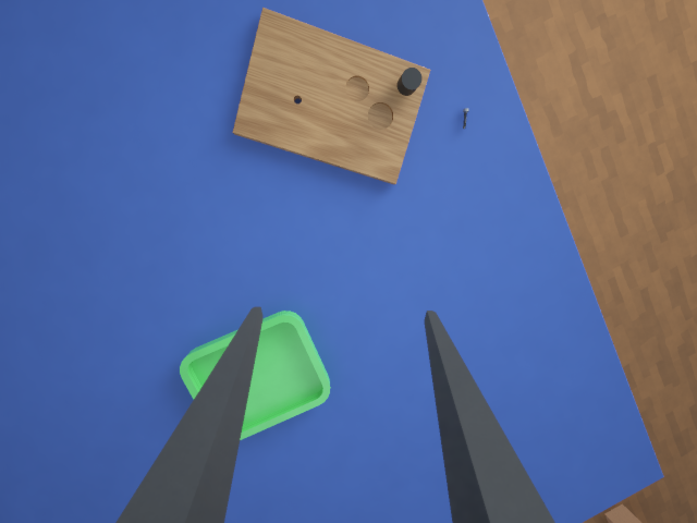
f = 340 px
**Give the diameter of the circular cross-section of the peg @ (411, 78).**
Approximately 1.9cm

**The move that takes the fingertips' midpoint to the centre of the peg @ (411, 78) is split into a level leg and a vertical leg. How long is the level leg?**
Approximately 17.6cm

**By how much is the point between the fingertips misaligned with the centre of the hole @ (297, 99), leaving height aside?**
Approximately 14.2cm

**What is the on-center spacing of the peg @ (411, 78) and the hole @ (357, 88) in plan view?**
Approximately 4.8cm

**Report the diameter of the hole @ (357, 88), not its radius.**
Approximately 2.3cm

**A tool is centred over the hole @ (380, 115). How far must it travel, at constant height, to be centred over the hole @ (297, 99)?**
Approximately 8.0cm

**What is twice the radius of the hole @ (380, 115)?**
Approximately 2.5cm

